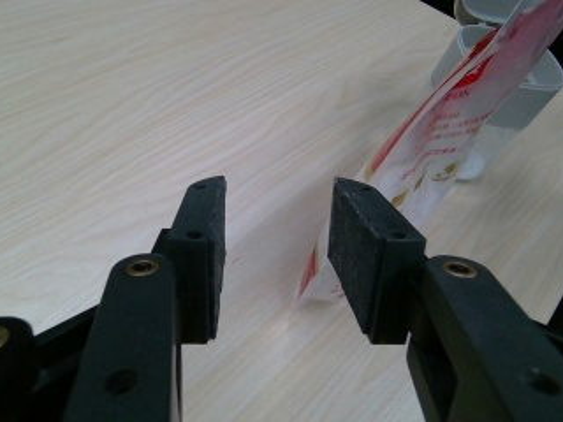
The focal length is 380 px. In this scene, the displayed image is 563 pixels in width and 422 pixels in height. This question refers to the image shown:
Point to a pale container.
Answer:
[528,83]

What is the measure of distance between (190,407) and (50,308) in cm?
10.5

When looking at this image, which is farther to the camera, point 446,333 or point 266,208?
point 266,208

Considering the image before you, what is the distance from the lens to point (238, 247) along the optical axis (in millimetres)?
273

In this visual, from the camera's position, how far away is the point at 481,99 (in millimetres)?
149

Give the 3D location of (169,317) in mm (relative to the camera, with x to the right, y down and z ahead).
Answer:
(-18, 17, 61)

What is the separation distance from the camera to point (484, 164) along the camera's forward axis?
0.346 metres

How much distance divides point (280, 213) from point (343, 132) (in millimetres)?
119

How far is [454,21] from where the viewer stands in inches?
21.66

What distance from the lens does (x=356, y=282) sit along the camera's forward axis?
94 millimetres

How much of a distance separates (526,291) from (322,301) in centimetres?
16.1

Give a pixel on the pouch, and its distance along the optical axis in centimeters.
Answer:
(444, 123), 14.6 centimeters

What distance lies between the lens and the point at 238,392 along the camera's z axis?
21.7cm

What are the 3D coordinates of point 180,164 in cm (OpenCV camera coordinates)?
(-8.3, -3.8, 30.8)

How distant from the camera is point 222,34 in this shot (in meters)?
0.431

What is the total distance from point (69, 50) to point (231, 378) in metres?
0.351

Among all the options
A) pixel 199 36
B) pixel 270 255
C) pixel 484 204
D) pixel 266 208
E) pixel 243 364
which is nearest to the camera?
pixel 243 364

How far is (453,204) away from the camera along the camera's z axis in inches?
13.29

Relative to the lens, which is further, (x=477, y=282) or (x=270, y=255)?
(x=270, y=255)
